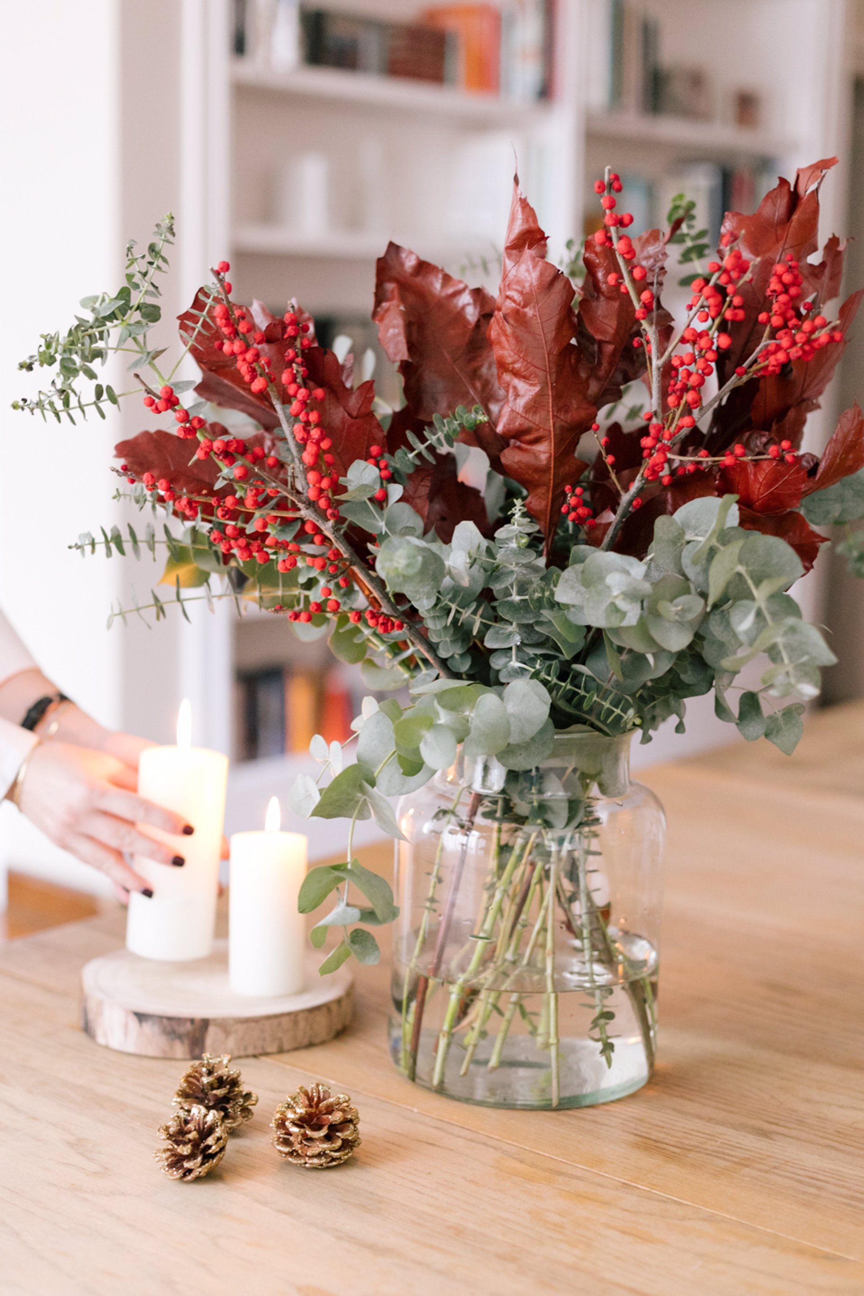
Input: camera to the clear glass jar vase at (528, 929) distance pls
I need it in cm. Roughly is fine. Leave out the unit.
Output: 139
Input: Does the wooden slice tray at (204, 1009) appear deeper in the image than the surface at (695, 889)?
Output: No
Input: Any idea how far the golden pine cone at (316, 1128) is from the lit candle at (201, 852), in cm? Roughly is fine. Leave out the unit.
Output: 27
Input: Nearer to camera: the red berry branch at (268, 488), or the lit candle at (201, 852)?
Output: red berry branch
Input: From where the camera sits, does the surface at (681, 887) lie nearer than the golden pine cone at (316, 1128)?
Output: No
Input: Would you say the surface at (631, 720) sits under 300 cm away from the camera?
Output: Yes
